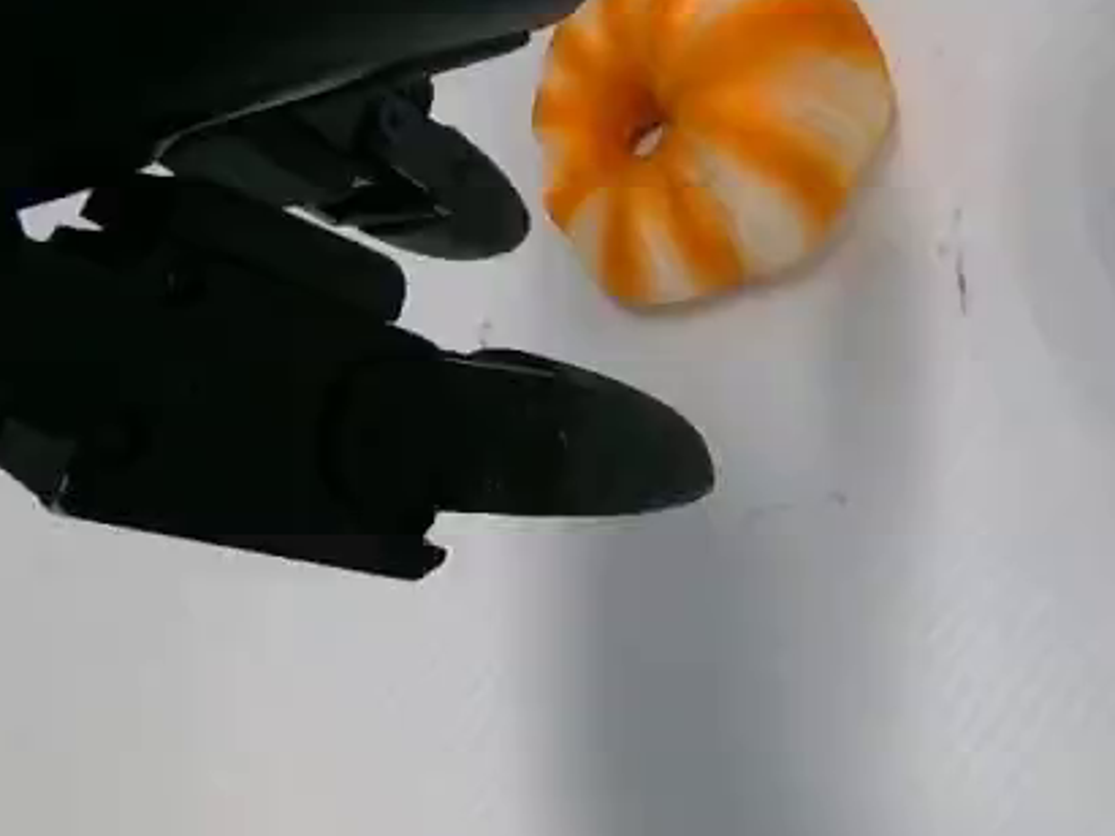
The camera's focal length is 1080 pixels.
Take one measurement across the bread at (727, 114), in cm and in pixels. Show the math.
True size: about 10.6 cm
Edge pixels: (544, 171), (888, 65)
Apparent size = sqrt((888 - 544)^2 + (171 - 65)^2) = 360 px
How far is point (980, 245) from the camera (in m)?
0.29
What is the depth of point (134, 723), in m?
0.33
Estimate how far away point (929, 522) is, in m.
0.27
